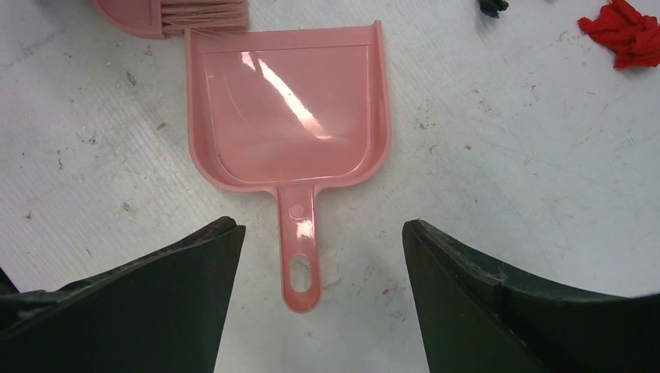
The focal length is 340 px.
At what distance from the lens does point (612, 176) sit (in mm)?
276

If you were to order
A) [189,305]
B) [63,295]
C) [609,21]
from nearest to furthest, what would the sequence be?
[63,295], [189,305], [609,21]

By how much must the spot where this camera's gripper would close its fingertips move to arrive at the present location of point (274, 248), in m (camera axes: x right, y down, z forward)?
(-0.037, 0.029, 0.108)

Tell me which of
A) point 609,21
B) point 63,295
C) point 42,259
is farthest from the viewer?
point 609,21

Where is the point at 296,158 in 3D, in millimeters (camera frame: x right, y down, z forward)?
(-23, -21, 259)

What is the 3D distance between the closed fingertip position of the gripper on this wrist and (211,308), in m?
0.056

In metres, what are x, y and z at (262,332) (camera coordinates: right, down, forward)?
(-0.049, 0.111, 0.256)

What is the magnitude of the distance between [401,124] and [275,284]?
15.7cm

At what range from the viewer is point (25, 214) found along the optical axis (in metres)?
0.245

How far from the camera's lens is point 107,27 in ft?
0.821

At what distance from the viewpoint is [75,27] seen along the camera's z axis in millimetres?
249

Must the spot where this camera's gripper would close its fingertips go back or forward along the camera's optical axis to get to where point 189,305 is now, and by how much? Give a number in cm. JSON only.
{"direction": "back", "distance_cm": 5.3}

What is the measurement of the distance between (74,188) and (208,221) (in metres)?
0.101

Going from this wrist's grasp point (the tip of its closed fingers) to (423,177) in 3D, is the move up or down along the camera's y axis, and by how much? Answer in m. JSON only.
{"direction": "up", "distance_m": 0.025}

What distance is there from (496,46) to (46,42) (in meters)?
0.345

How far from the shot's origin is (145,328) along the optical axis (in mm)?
73

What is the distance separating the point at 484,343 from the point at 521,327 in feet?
0.058

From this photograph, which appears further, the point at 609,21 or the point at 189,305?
the point at 609,21

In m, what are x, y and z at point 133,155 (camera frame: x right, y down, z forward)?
(-0.145, -0.023, 0.251)

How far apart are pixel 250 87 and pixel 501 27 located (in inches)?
8.16

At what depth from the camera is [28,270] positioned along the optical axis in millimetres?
245

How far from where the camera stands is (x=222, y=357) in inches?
9.98

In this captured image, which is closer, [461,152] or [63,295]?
[63,295]

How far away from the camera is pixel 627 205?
276mm

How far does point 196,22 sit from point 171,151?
9.9 centimetres

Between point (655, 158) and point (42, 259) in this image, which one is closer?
point (42, 259)

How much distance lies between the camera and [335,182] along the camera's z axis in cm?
25.0
